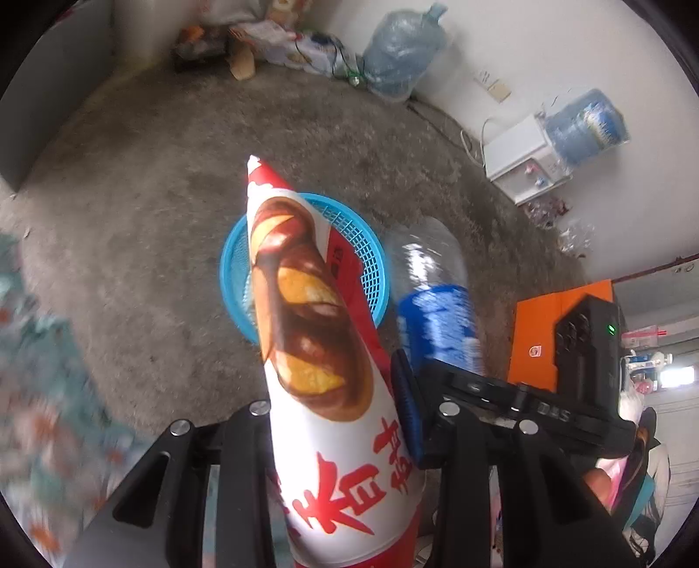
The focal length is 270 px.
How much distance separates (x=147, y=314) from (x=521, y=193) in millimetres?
1548

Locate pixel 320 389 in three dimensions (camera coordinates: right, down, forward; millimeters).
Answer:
(-8, 25, 67)

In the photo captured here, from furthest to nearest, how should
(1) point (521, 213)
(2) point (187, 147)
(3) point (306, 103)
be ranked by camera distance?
(1) point (521, 213) > (3) point (306, 103) > (2) point (187, 147)

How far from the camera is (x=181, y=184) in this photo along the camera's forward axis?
1.814ft

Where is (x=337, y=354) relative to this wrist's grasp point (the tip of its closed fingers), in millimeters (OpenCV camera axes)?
(-3, -18, -58)

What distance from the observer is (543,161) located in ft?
2.79

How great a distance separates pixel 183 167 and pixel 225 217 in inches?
8.13

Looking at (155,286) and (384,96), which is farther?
(384,96)

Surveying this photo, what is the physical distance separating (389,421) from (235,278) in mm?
373

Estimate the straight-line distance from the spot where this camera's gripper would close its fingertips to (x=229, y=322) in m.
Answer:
0.50

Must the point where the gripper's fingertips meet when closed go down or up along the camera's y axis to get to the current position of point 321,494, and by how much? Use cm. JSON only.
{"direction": "down", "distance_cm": 1.8}

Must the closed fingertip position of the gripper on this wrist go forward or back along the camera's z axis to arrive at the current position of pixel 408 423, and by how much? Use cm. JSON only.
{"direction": "back", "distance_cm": 5.1}

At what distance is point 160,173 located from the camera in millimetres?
530

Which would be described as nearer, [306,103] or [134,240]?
[134,240]

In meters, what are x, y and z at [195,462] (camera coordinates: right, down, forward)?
(-0.049, 0.053, 0.063)

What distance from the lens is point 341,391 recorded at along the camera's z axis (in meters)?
0.07

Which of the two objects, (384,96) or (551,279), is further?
(551,279)

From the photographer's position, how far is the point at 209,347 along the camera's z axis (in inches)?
20.71

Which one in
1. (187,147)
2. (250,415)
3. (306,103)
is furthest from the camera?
(306,103)

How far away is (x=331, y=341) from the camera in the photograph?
73 millimetres

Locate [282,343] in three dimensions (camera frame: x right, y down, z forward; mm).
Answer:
(-18, 13, 70)

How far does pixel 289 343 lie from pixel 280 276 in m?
0.02

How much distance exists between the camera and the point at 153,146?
524mm

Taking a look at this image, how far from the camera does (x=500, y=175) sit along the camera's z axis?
1049 mm

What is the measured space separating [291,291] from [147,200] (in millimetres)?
699

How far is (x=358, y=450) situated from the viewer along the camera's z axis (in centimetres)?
6.4

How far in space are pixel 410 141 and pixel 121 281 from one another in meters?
1.06
